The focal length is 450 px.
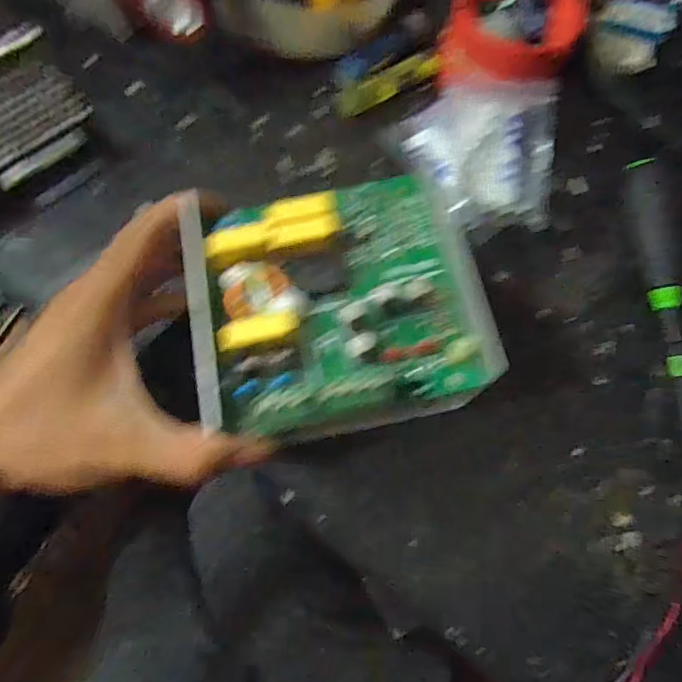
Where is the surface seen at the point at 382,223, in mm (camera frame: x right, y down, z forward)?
(19, -55, 210)

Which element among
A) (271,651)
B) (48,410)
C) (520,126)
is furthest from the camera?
(271,651)

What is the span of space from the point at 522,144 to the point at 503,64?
0.06m

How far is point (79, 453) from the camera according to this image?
0.548ft

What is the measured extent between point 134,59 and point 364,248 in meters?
0.24

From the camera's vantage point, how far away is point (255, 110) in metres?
0.31

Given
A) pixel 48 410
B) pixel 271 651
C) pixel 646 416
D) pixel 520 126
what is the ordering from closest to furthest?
pixel 48 410
pixel 646 416
pixel 520 126
pixel 271 651

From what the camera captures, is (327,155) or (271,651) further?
(271,651)

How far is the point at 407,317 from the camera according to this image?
0.636 feet

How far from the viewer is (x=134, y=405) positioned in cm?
17.8

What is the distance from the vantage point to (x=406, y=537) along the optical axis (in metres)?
0.24

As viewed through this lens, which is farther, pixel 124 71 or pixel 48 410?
pixel 124 71

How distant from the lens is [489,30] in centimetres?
28.9

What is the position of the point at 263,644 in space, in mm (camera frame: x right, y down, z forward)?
(-60, 235, 346)

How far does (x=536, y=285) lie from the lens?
27.4 centimetres

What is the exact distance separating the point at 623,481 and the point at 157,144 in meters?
0.35

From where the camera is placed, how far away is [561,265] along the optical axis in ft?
0.91

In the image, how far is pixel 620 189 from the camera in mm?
292

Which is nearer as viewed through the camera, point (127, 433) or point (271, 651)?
point (127, 433)

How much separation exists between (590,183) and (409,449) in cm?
21.6

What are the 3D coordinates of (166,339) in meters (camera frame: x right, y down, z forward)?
(-0.072, -0.001, 0.185)

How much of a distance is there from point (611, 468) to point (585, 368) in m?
0.06
